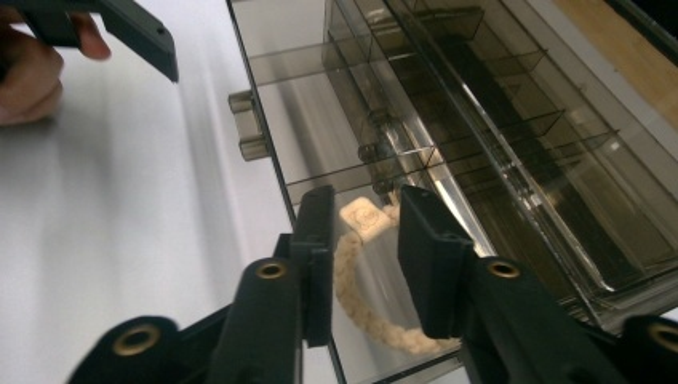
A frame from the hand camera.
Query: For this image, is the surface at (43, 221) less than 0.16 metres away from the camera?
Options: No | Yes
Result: No
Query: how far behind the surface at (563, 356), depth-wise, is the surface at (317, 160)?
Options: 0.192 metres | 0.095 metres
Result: 0.192 metres
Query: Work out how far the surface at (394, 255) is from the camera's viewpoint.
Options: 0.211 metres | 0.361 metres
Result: 0.211 metres
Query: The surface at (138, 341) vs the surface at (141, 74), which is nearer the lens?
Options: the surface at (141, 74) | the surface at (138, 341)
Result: the surface at (138, 341)
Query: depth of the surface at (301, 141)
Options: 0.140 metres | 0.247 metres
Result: 0.247 metres
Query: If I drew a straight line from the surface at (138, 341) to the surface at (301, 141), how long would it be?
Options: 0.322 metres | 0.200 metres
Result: 0.200 metres
